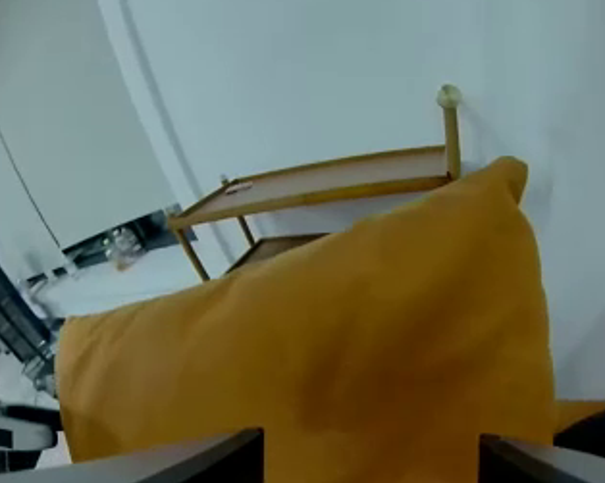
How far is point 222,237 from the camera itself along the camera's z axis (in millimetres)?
1109

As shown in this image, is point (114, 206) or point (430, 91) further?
point (114, 206)

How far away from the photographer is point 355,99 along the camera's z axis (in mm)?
710

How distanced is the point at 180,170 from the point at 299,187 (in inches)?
23.74

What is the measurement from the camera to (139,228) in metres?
1.851

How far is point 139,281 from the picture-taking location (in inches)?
62.47

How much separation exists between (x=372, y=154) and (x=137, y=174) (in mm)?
1177

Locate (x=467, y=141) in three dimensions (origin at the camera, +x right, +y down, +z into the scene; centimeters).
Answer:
(34.2, -23.1, 56.7)

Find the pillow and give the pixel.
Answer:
(347, 337)

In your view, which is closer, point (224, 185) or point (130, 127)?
point (224, 185)

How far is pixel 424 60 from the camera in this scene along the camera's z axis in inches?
23.75

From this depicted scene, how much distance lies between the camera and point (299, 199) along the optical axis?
1.743 feet

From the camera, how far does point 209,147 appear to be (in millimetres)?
945

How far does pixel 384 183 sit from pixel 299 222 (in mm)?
508

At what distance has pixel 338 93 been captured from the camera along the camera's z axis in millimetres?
721

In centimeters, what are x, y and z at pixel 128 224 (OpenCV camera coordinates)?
(-105.8, -13.4, 174.1)

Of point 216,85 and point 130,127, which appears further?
point 130,127

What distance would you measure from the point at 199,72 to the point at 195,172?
31.9 centimetres
